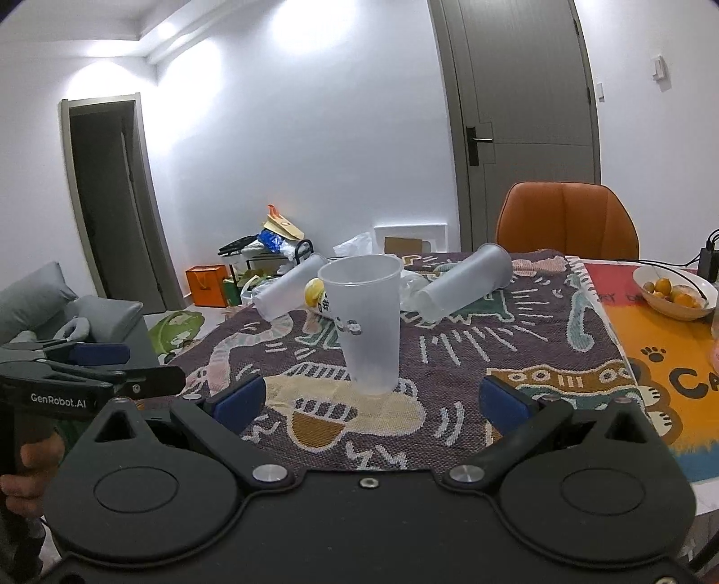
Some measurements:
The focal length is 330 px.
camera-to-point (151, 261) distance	2.5 metres
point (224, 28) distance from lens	1.7 metres
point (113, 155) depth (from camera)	2.1 metres
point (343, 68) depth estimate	1.7 metres
